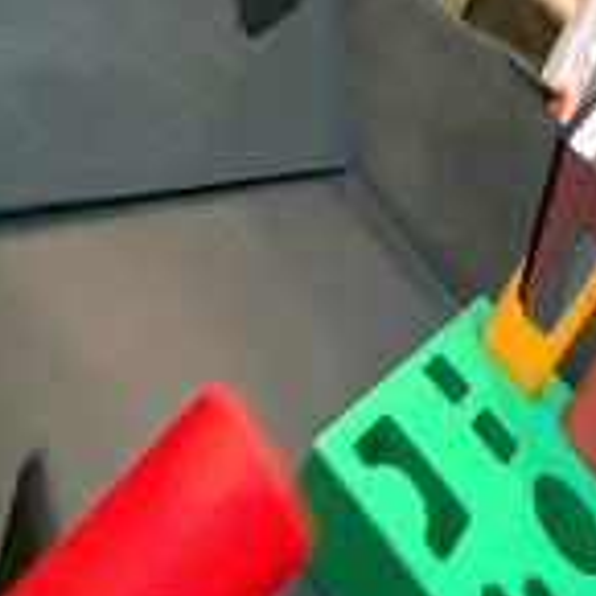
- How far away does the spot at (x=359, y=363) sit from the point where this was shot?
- around 45.8 centimetres
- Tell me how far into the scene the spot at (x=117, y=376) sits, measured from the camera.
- around 35.7 centimetres
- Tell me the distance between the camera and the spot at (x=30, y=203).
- around 39.1 centimetres
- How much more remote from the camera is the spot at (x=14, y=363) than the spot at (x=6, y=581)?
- around 9.9 centimetres
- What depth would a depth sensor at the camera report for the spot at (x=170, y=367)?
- around 37.7 centimetres
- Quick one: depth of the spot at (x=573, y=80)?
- around 66.1 centimetres
